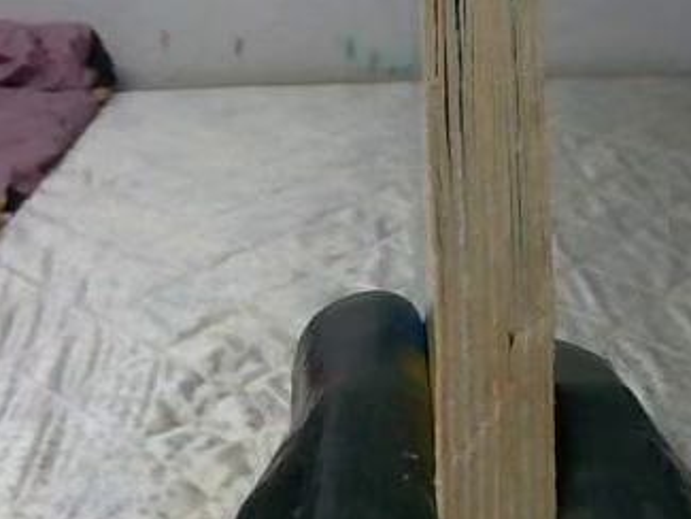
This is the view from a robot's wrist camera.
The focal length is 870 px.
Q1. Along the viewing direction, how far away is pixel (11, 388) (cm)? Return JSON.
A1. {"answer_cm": 74.2}

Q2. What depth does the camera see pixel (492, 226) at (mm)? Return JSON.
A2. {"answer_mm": 70}

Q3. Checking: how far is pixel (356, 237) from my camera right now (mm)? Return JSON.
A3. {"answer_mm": 957}

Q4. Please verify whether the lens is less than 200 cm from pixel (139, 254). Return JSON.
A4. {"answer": true}

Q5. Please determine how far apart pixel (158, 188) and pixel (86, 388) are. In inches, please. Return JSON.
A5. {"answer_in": 16.4}

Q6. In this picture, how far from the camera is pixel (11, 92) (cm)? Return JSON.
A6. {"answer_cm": 133.6}

